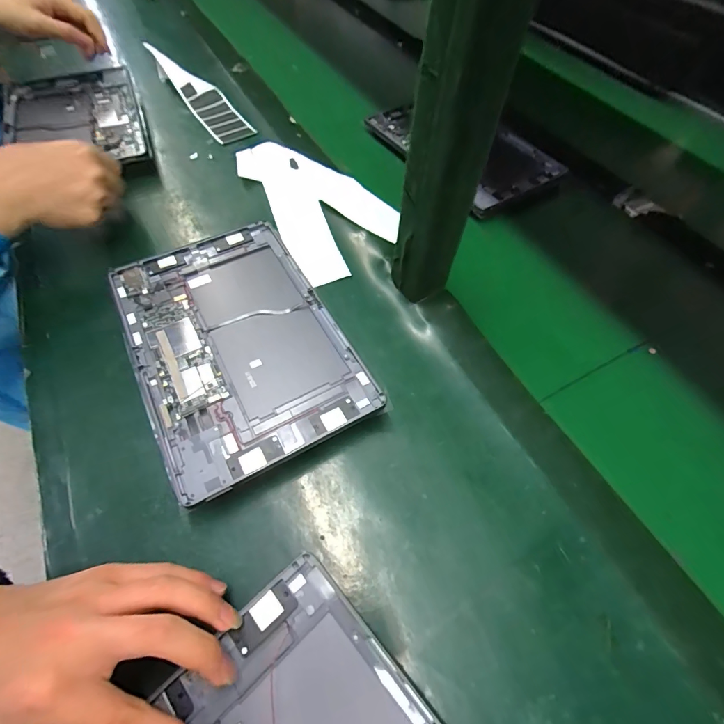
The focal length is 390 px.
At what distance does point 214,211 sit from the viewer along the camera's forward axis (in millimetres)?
477

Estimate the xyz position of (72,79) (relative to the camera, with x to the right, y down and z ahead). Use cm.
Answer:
(-42.2, -41.2, 56.2)

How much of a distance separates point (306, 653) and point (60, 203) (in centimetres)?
42.3

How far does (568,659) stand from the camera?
0.250 meters

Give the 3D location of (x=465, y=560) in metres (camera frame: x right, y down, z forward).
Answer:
(0.075, 0.143, 0.282)

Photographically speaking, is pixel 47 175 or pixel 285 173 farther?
pixel 285 173

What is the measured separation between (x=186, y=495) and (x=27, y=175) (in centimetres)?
31.3

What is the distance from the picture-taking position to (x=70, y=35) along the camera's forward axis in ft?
1.756

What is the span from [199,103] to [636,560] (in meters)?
0.773

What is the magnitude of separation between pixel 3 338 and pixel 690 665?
756 millimetres

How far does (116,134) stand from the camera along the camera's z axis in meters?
0.505

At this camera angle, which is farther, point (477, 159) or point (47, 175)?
point (47, 175)

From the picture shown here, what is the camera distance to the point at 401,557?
0.282m

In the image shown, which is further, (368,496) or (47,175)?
(47,175)

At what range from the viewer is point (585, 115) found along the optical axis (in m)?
0.739

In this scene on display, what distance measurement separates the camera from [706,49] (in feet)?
2.071

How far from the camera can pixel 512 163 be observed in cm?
52.3

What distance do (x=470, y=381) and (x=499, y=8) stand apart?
0.833ft

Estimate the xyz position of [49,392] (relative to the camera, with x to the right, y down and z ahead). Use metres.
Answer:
(-0.271, 0.027, 0.338)

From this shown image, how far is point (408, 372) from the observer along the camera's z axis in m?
0.361

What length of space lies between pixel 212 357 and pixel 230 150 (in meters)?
0.358

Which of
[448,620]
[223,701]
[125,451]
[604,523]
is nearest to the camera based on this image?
[223,701]

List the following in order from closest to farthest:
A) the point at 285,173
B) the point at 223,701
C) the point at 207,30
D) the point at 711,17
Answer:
1. the point at 223,701
2. the point at 285,173
3. the point at 711,17
4. the point at 207,30
